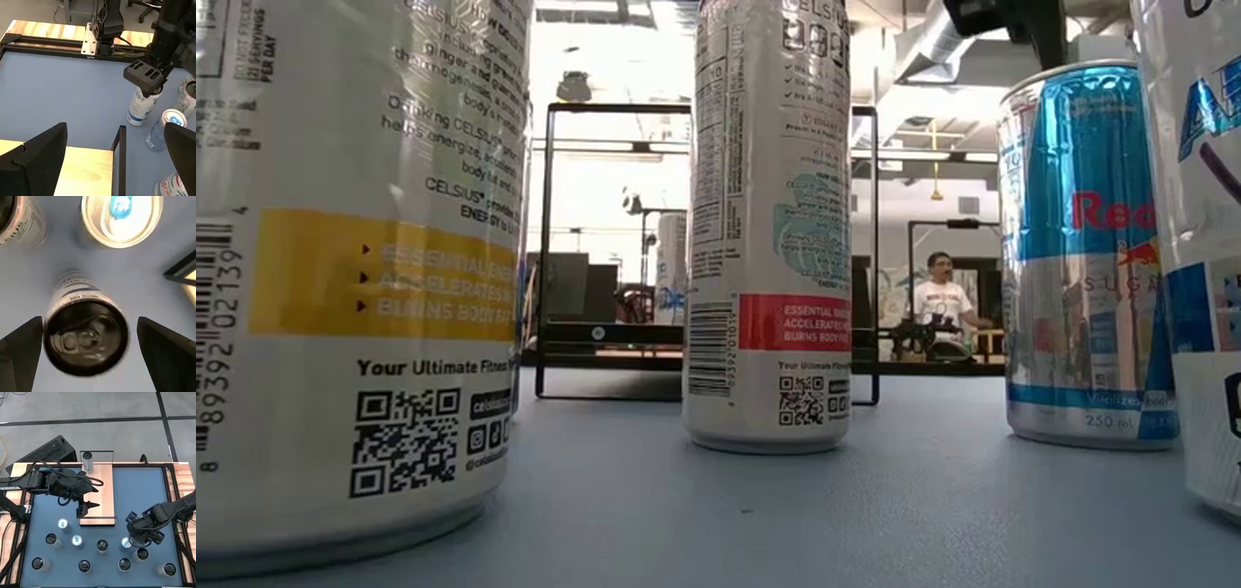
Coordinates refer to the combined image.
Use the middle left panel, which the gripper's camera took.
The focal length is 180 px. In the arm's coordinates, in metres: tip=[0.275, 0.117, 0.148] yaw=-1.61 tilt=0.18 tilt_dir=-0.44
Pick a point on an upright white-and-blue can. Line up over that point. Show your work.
Upright white-and-blue can: pixel (87, 339)
Spot straight below the gripper: (92, 324)
Error right in the picture: about -0.004 m
Error up in the picture: about -0.008 m
Picture right, in the arm's axes = (cos(yaw), sin(yaw)) = (cos(-1.61), sin(-1.61)) = (-0.039, -0.999)
Picture up, in the arm's axes = (-sin(yaw), cos(yaw)) = (0.999, -0.039)
Move = error right * picture right + error up * picture up = -0.004 * (-0.039, -0.999) + (-0.008) * (0.999, -0.039) = (-0.008, 0.004) m
Goal = tip + move = (0.275, 0.117) + (-0.008, 0.004) = (0.267, 0.121) m
Distance to move = sqrt((-0.008)^2 + 0.004^2) = 0.009 m
Lined up already (within 0.02 m)? 0.009 < 0.02, so yes
